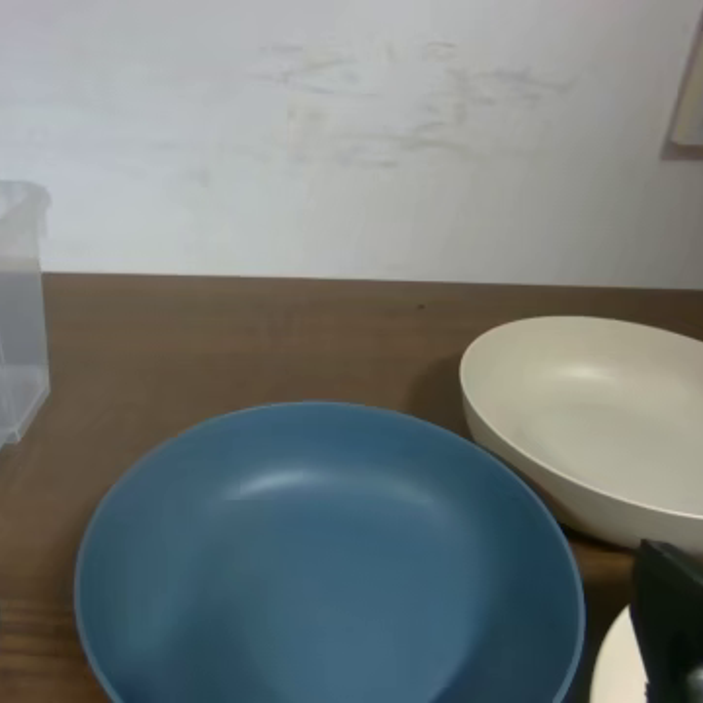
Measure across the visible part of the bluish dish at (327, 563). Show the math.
Actual span ≈ 19.9 cm
Opposite edges: (81, 552), (569, 552)
Apparent span = 569 - 81 = 488 px
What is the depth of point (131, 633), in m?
0.256
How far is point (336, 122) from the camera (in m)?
0.566
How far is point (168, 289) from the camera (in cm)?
59.6
